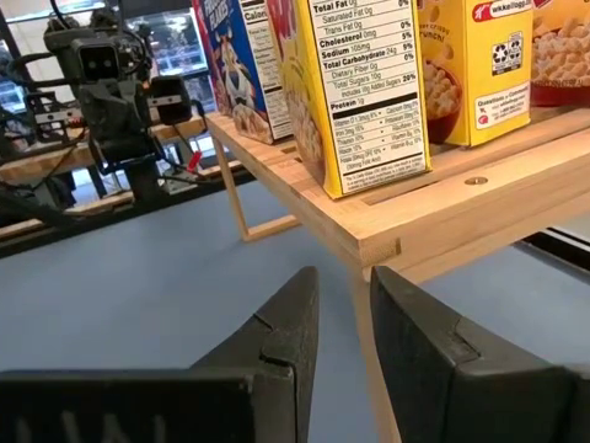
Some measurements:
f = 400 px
<question>Taking depth into account, what's the distance between the spot at pixel (321, 347) and the spot at pixel (259, 212)? (in cm)</question>
<answer>29.5 centimetres</answer>
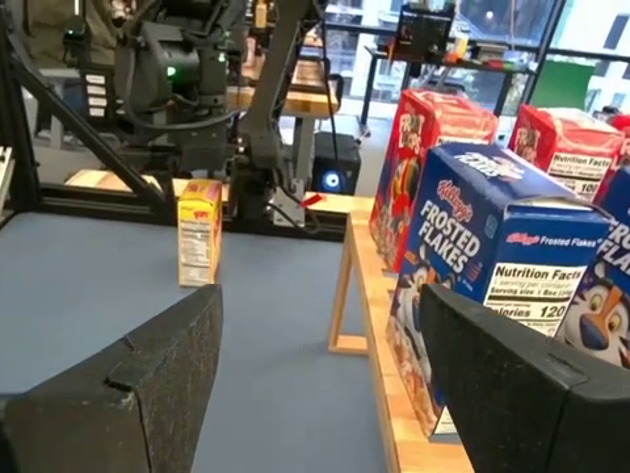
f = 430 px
<question>Taking depth into account, what's the distance between the spot at pixel (57, 271) and the spot at pixel (168, 159)? (in cm)</question>
<answer>23.5 centimetres</answer>
